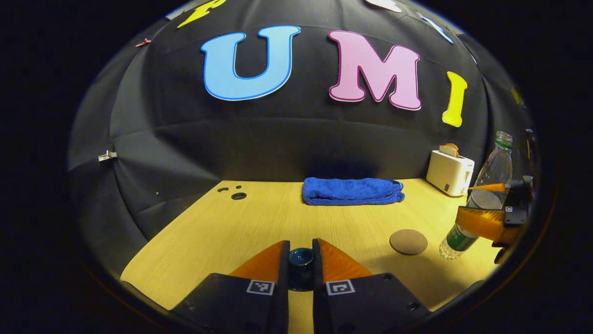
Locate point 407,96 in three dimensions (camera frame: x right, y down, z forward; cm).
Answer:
(39.2, -28.8, 40.7)

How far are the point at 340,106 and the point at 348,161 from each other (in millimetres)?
233

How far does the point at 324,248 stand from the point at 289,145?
0.461 meters

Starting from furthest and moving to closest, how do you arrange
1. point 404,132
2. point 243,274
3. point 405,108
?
point 404,132, point 405,108, point 243,274

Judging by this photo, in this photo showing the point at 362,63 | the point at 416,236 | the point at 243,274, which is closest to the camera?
the point at 243,274

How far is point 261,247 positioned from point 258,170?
370mm

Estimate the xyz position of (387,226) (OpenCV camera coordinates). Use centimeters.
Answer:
(22.9, 16.9, 33.0)

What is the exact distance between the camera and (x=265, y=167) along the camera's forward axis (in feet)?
1.964

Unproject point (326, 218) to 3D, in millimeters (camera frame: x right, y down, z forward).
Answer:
(79, 158, 404)

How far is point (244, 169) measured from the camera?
0.615m

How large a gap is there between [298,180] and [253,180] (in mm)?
185

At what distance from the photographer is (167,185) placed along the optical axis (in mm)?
527

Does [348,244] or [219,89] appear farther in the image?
[219,89]

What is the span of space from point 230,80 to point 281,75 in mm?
163

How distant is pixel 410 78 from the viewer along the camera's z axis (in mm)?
364

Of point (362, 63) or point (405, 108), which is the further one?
point (405, 108)

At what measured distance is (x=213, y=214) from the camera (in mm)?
413

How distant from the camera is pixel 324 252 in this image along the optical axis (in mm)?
106

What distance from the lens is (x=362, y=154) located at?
0.553 m

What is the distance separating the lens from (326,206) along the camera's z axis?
1.554 feet

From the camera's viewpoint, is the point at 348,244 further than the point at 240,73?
No

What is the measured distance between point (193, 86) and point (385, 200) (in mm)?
783

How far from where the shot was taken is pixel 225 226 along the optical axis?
361 mm
